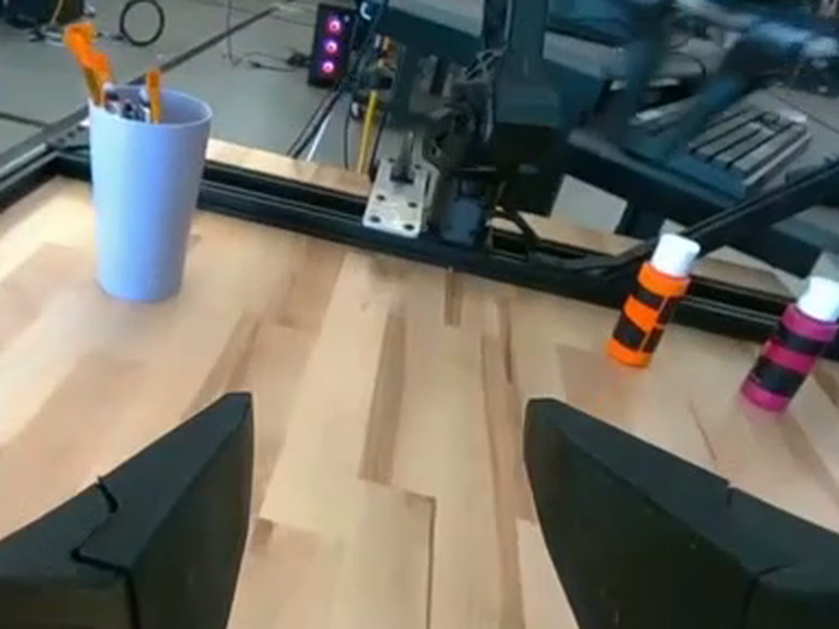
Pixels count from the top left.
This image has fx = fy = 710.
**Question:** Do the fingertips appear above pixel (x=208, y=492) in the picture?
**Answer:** Yes.

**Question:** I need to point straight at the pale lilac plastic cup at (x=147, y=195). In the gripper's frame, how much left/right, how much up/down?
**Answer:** Move 12.5 centimetres left and 3.4 centimetres down.

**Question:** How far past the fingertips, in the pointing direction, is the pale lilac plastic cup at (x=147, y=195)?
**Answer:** It's 34.4 centimetres.

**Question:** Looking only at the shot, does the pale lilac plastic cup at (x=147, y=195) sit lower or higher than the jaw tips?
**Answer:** The pale lilac plastic cup at (x=147, y=195) is higher in the shot.

